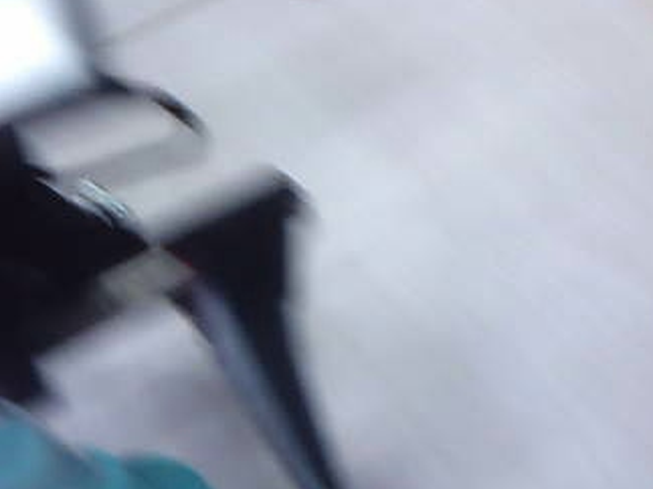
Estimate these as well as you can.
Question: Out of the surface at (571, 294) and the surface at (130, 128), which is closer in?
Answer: surface at (571, 294)

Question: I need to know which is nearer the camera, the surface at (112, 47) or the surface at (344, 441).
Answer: surface at (344, 441)

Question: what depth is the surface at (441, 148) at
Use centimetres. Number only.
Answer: 36.8

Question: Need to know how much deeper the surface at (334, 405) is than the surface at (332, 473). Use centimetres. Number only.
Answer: 9.4

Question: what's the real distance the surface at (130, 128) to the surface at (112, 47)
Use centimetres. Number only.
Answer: 7.1

